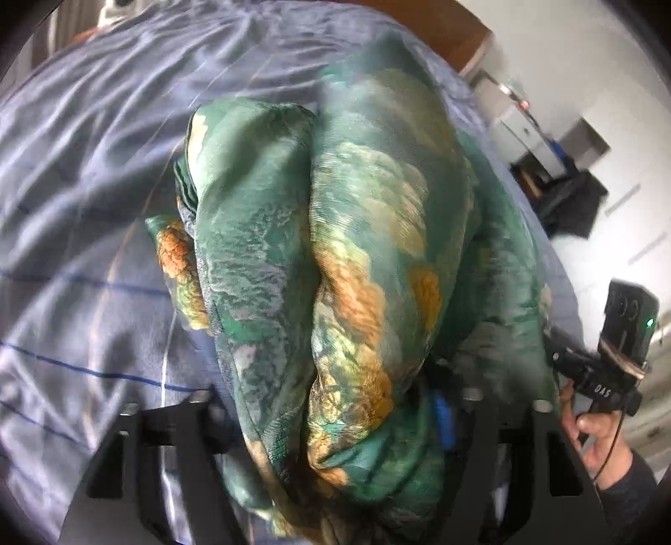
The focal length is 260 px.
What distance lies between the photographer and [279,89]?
282 mm

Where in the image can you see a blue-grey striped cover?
[92,176]

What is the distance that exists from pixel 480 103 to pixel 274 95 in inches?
62.02

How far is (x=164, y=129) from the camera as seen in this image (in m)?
0.169

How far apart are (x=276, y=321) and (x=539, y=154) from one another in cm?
188.7

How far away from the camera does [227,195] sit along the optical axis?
0.222 ft

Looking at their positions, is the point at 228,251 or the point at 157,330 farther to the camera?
the point at 157,330

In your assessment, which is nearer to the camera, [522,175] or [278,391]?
[278,391]

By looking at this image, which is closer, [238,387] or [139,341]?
[238,387]

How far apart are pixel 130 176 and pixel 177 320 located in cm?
11.9

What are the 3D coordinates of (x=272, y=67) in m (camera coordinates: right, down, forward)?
(-0.104, -0.361, 0.326)

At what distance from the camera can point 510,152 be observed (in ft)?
4.034

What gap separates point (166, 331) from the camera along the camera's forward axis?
12.1 cm

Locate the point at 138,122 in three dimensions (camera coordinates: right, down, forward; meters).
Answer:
(-0.189, -0.151, 0.163)

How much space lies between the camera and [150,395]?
103 mm

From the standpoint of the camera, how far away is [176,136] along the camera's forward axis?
0.558 ft

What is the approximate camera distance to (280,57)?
37.2 centimetres

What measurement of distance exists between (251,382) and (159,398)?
0.302 feet
